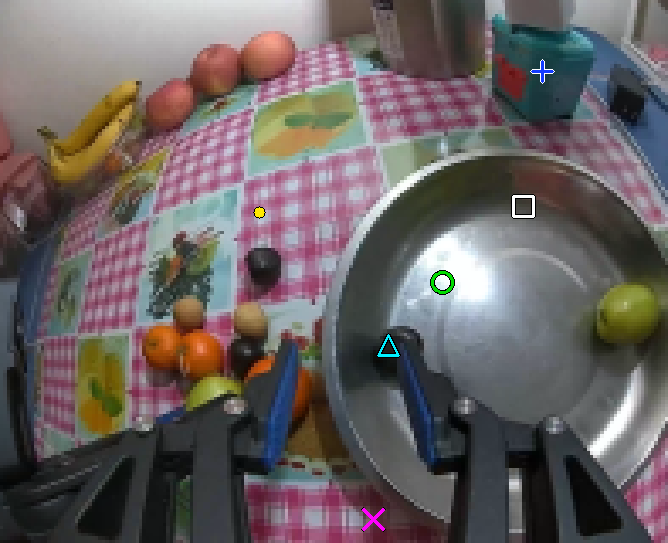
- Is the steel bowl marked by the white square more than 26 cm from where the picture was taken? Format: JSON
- {"value": false}
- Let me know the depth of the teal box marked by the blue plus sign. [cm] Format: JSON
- {"value_cm": 16.0}
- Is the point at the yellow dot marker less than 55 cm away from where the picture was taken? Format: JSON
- {"value": true}
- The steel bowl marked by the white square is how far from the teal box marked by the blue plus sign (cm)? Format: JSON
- {"value_cm": 11.8}
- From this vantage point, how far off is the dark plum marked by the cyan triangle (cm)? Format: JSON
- {"value_cm": 16.1}
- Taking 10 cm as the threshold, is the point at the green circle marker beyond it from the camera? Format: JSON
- {"value": true}
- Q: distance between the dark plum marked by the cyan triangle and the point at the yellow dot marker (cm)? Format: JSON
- {"value_cm": 15.6}
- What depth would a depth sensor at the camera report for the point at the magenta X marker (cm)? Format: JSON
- {"value_cm": 13.7}
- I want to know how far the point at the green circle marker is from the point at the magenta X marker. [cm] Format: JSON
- {"value_cm": 15.4}
